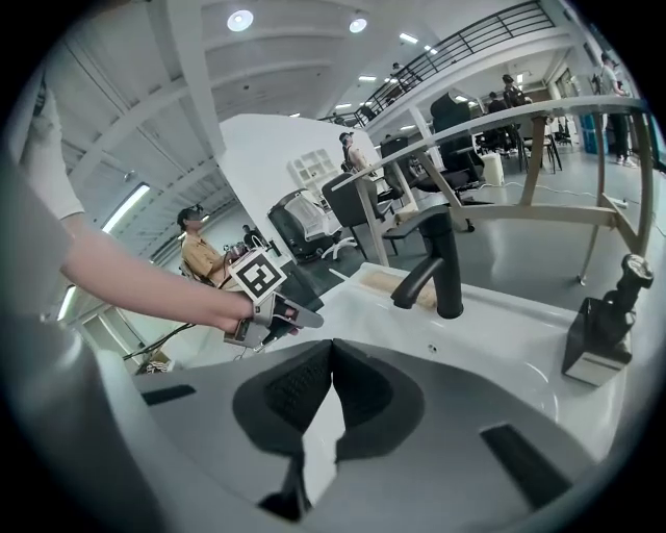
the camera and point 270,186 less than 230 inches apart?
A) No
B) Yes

B) Yes

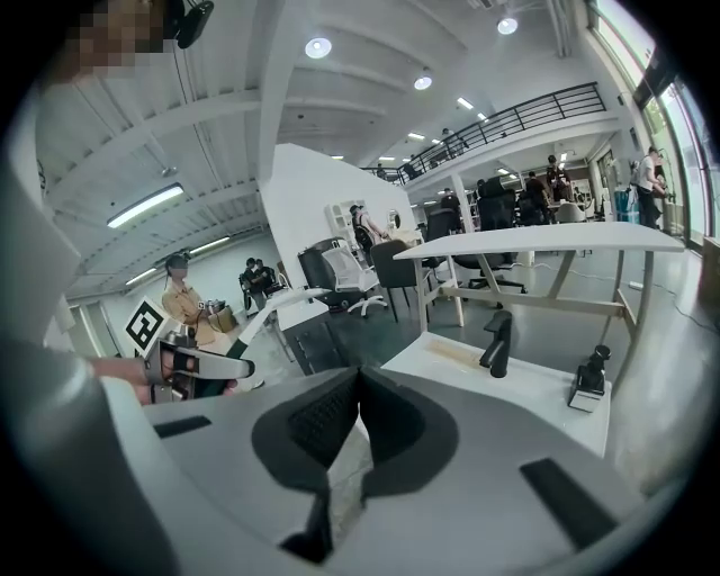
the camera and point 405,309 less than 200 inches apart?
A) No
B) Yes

B) Yes

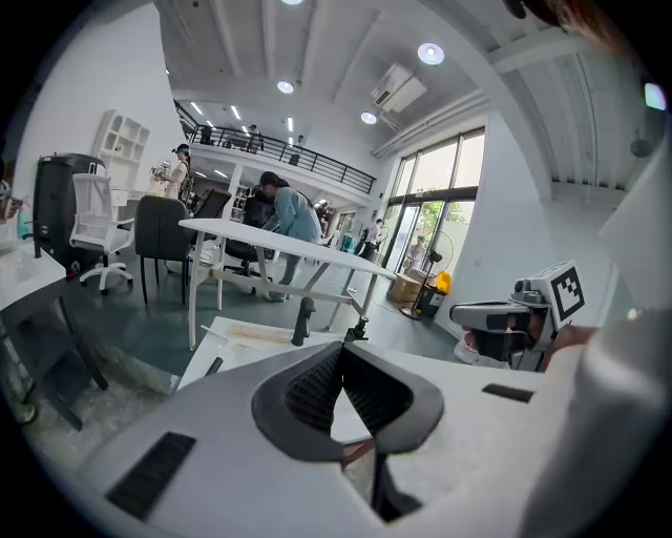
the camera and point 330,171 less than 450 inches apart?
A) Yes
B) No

A) Yes

